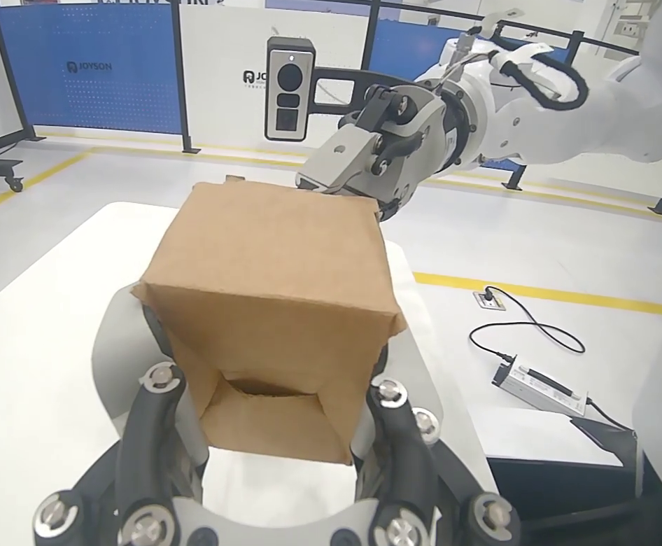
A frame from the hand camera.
The z-distance from the camera to pixel column 376, row 33 is 262 centimeters.
Looking through the camera, pixel column 230, row 350 is about 11 centimeters away.
Between pixel column 624, row 208 and pixel column 291, row 287, the one that comes first in depth is pixel column 291, row 287.
In camera coordinates, pixel column 206, row 131 has a depth of 294 centimeters.
Pixel column 472, row 512 is at a depth of 7 centimeters.
The distance from the camera to pixel column 109, row 45 comes out to 249 centimeters.
distance from pixel column 624, row 208 to pixel column 230, row 350 is roughly 419 centimeters
